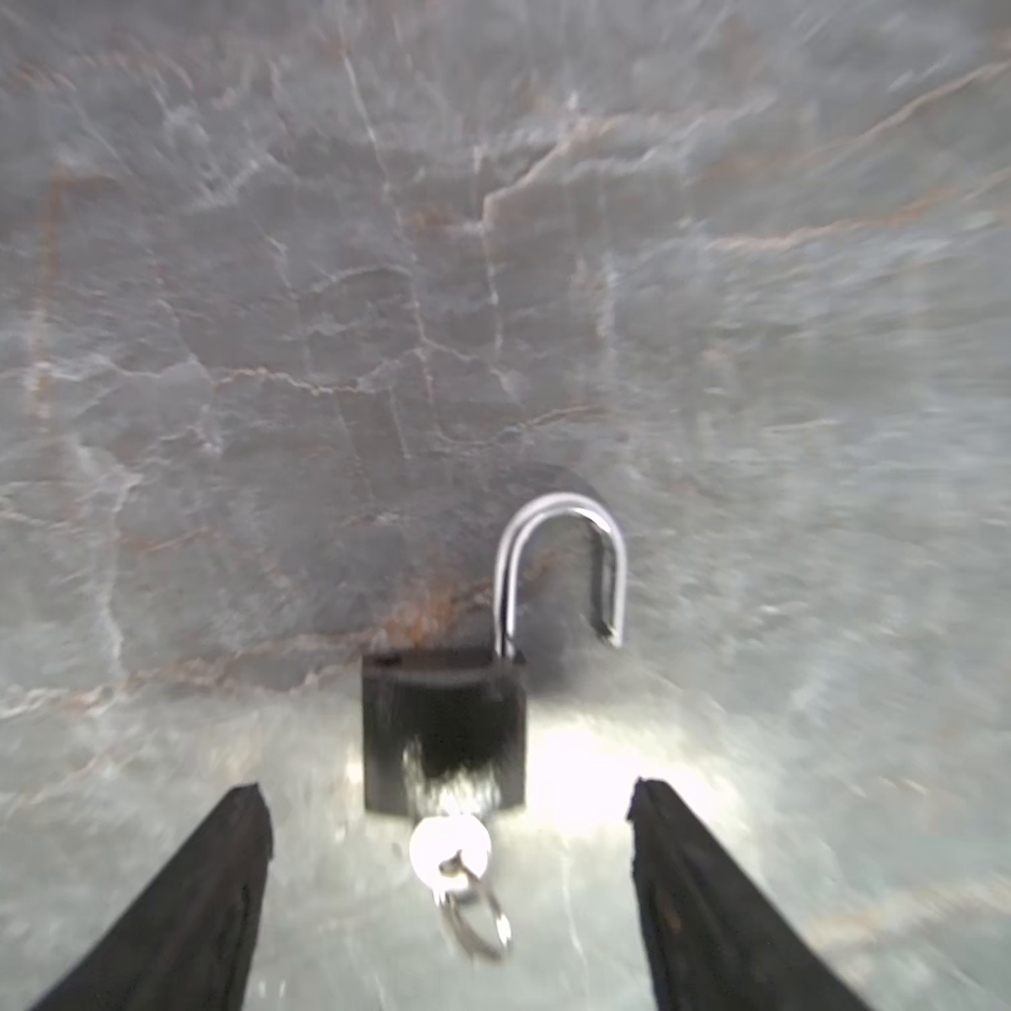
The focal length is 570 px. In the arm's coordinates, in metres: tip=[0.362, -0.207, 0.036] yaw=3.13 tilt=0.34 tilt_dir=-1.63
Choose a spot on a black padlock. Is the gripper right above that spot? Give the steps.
Black padlock: pixel (443, 735)
Going straight down, the gripper lands at: (430, 773)
Offset right in the image ≈ 0.002 m
Offset up in the image ≈ 0.007 m
Image right, in the arm's axes = (cos(yaw), sin(yaw)) = (cos(3.13), sin(3.13)) = (-1.000, 0.012)
Image up, in the arm's axes = (-sin(yaw), cos(yaw)) = (-0.012, -1.000)
Move = offset right × image right + offset up × image up = 0.002 × (-1.000, 0.012) + 0.007 × (-0.012, -1.000) = (-0.002, -0.007) m
Goal = tip + move = (0.362, -0.207) + (-0.002, -0.007) = (0.360, -0.214) m
Length of the move = √((-0.002)² + (-0.007)²) = 0.007 m
Lined up (within 0.02 m)? 0.007 < 0.02, so yes
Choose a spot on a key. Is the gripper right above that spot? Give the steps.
Key: pixel (450, 845)
Going straight down, the gripper lands at: (430, 773)
Offset right in the image ≈ 0.004 m
Offset up in the image ≈ -0.019 m
Image right, in the arm's axes = (cos(yaw), sin(yaw)) = (cos(3.13), sin(3.13)) = (-1.000, 0.012)
Image up, in the arm's axes = (-sin(yaw), cos(yaw)) = (-0.012, -1.000)
Move = offset right × image right + offset up × image up = 0.004 × (-1.000, 0.012) + (-0.019) × (-0.012, -1.000) = (-0.004, 0.019) m
Goal = tip + move = (0.362, -0.207) + (-0.004, 0.019) = (0.358, -0.188) m
Length of the move = √((-0.004)² + 0.019²) = 0.019 m
Lined up (within 0.02 m)? 0.019 < 0.02, so yes
